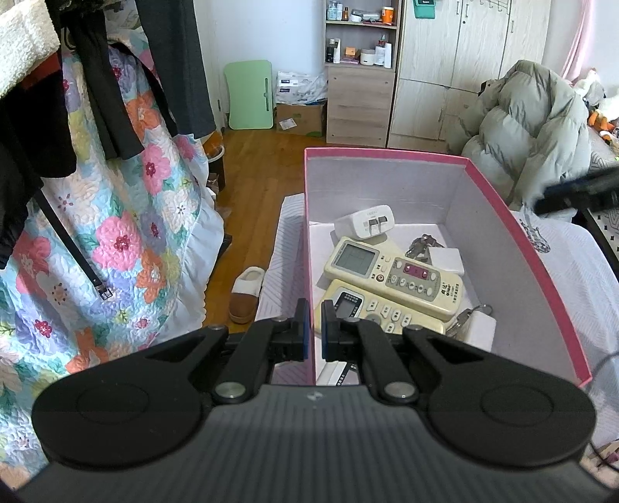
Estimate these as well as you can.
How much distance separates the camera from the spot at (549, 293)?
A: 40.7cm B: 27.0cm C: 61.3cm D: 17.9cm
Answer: D
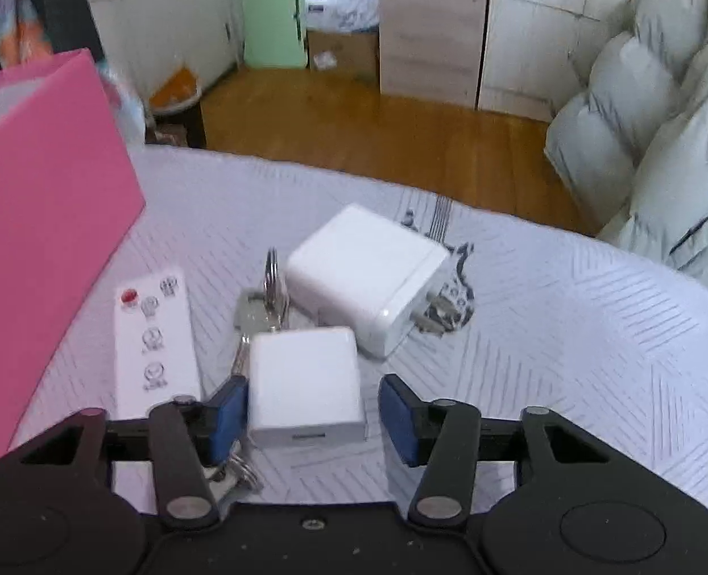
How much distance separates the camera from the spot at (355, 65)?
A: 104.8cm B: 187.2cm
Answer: B
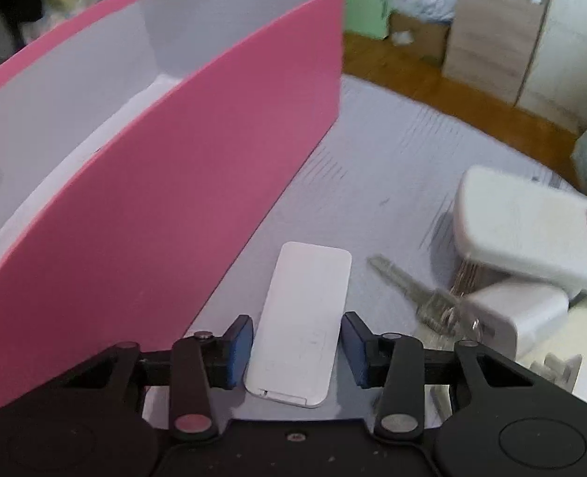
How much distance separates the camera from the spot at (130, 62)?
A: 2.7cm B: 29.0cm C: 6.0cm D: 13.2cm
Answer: B
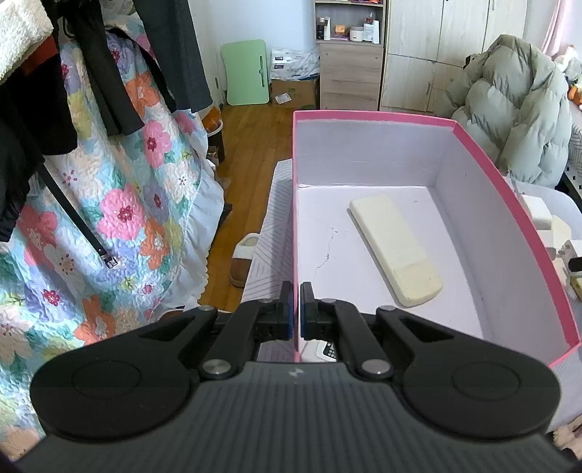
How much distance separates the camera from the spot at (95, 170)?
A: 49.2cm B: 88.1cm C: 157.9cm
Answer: A
